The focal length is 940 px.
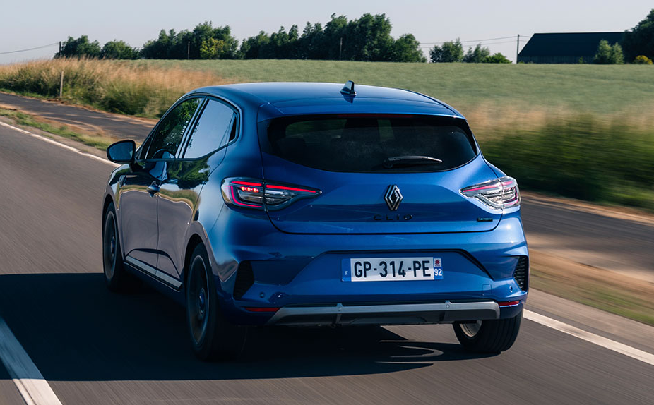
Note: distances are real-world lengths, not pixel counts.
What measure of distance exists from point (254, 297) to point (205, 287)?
541mm

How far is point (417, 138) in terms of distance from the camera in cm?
516

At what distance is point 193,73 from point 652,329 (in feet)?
131

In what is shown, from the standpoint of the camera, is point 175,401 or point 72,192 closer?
point 175,401

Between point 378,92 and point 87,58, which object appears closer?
point 378,92

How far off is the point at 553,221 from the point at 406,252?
7578mm

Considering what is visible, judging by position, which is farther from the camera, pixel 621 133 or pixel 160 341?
pixel 621 133

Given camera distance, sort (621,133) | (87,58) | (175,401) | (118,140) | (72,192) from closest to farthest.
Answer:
1. (175,401)
2. (72,192)
3. (621,133)
4. (118,140)
5. (87,58)

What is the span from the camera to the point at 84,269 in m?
8.06

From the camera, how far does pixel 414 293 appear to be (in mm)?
4859

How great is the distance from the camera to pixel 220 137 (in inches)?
217

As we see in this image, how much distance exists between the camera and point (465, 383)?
197 inches

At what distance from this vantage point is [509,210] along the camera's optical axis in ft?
17.0

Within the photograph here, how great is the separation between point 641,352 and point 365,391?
6.56ft

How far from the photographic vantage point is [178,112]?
654 cm

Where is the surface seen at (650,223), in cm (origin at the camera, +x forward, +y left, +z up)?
(1216, -417, -27)

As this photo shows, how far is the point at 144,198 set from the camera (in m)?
6.45

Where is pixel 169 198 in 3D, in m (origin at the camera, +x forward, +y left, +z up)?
(5.87, 0.98, 0.02)

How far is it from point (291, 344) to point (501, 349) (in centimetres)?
127

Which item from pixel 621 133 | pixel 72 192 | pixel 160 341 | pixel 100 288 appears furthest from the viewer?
pixel 621 133

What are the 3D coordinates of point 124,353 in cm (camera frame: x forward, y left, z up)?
(545, 117, -87)

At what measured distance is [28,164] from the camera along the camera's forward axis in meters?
17.1

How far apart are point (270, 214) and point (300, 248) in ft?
0.77
